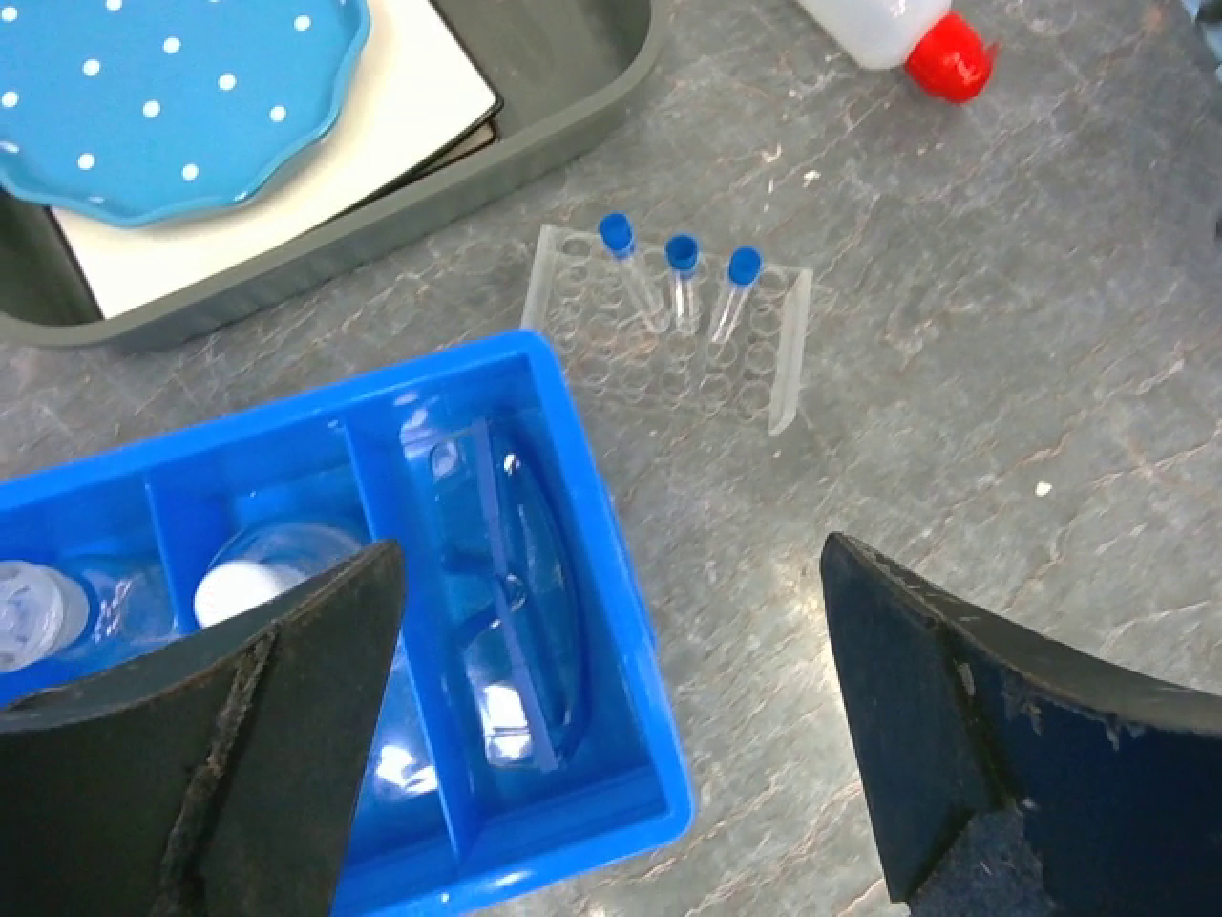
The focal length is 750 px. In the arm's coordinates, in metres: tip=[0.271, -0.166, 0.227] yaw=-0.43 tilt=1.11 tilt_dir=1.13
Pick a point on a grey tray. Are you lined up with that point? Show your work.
Grey tray: at (566, 62)
Going straight down, the gripper lands at: (611, 592)
Offset right in the image ≈ -0.023 m
Offset up in the image ≈ 0.289 m
Image right, in the arm's axes = (cos(yaw), sin(yaw)) = (cos(-0.43), sin(-0.43)) = (0.909, -0.417)
Image up, in the arm's axes = (-sin(yaw), cos(yaw)) = (0.417, 0.909)
Move = offset right × image right + offset up × image up = -0.023 × (0.909, -0.417) + 0.289 × (0.417, 0.909) = (0.100, 0.272) m
New position = tip + move = (0.271, -0.166) + (0.100, 0.272) = (0.371, 0.106) m
Length of the move = √(0.100² + 0.272²) = 0.290 m
Lined up (within 0.02 m)? 0.290 ≥ 0.02, so no
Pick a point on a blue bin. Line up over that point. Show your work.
Blue bin: at (451, 453)
Going straight down, the gripper lands at: (611, 592)
Offset right in the image ≈ -0.076 m
Offset up in the image ≈ 0.068 m
Image right, in the arm's axes = (cos(yaw), sin(yaw)) = (cos(-0.43), sin(-0.43)) = (0.909, -0.417)
Image up, in the arm's axes = (-sin(yaw), cos(yaw)) = (0.417, 0.909)
Move = offset right × image right + offset up × image up = -0.076 × (0.909, -0.417) + 0.068 × (0.417, 0.909) = (-0.041, 0.094) m
New position = tip + move = (0.271, -0.166) + (-0.041, 0.094) = (0.230, -0.072) m
Length of the move = √((-0.041)² + 0.094²) = 0.103 m
Lined up already (within 0.02 m)? 0.103 ≥ 0.02, so no
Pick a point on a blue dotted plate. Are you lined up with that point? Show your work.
Blue dotted plate: at (149, 109)
Going straight down, the gripper lands at: (611, 592)
Offset right in the image ≈ -0.215 m
Offset up in the image ≈ 0.224 m
Image right, in the arm's axes = (cos(yaw), sin(yaw)) = (cos(-0.43), sin(-0.43)) = (0.909, -0.417)
Image up, in the arm's axes = (-sin(yaw), cos(yaw)) = (0.417, 0.909)
Move = offset right × image right + offset up × image up = -0.215 × (0.909, -0.417) + 0.224 × (0.417, 0.909) = (-0.102, 0.293) m
New position = tip + move = (0.271, -0.166) + (-0.102, 0.293) = (0.169, 0.127) m
Length of the move = √((-0.102)² + 0.293²) = 0.310 m
Lined up (within 0.02 m)? 0.310 ≥ 0.02, so no
